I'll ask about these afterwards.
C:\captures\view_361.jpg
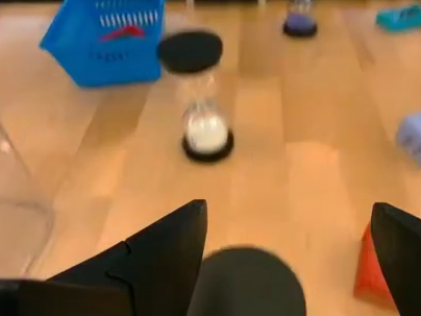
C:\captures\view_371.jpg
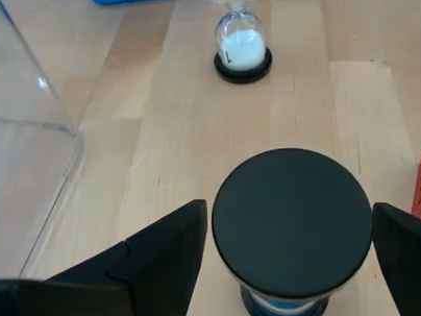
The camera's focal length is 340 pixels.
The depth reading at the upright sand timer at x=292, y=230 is ten centimetres.
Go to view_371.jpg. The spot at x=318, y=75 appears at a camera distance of twenty-five centimetres.
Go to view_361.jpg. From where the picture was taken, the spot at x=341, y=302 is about twenty centimetres away.
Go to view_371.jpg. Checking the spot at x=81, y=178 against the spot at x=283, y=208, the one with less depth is the spot at x=283, y=208.
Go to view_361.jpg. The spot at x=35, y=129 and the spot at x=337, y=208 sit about twenty-nine centimetres from each other.
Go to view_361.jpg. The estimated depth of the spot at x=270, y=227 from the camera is twenty-four centimetres.
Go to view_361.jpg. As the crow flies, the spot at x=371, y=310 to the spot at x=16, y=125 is thirty-five centimetres.
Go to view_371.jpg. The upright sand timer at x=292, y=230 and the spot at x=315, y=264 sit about one centimetre from each other.
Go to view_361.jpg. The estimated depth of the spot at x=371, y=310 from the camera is twenty centimetres.
